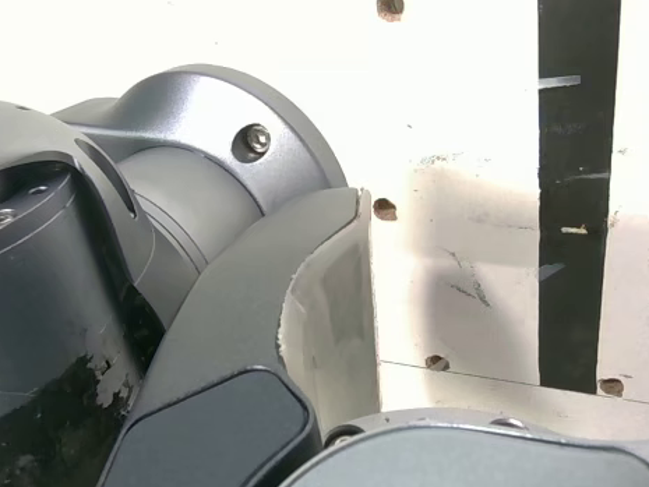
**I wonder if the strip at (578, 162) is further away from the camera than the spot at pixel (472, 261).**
No

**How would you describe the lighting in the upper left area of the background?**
The lighting there is very bright, leaving the pale background overexposed.

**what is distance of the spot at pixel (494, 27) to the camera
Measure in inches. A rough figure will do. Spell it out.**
Six inches

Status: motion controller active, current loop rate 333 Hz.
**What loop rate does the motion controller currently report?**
The motion controller reports a current loop rate of 333 Hz.

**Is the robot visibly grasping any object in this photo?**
No grasped object is visible in this photo.

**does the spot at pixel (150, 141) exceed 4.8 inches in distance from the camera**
Yes

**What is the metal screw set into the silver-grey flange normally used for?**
Fastening parts together.

